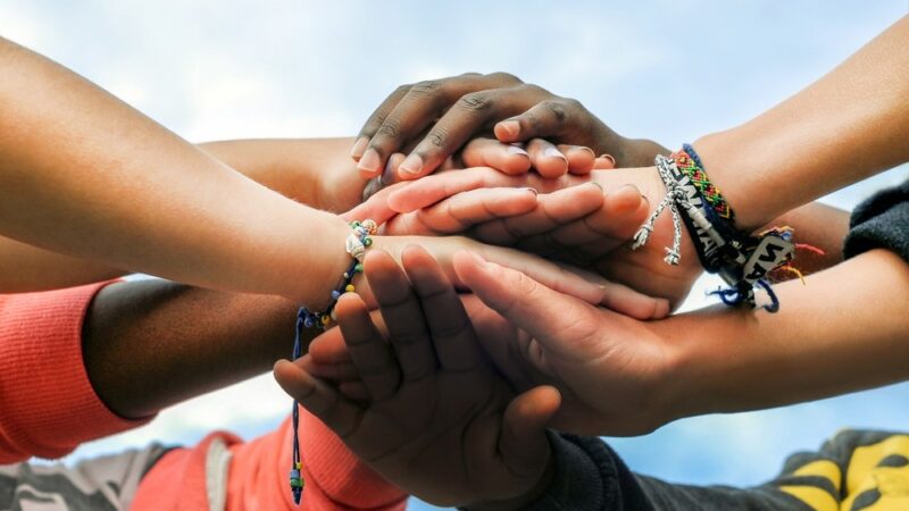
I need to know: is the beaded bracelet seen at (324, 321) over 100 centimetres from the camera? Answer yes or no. no
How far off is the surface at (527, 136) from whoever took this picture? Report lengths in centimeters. roughly 74.6 centimetres
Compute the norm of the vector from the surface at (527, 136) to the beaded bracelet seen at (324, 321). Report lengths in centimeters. roughly 14.5 centimetres
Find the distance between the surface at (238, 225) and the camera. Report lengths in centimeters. roughly 65.5 centimetres
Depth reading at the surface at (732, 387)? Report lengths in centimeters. roughly 71.9 centimetres
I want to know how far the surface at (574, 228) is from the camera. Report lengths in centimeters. roughly 69.7 centimetres
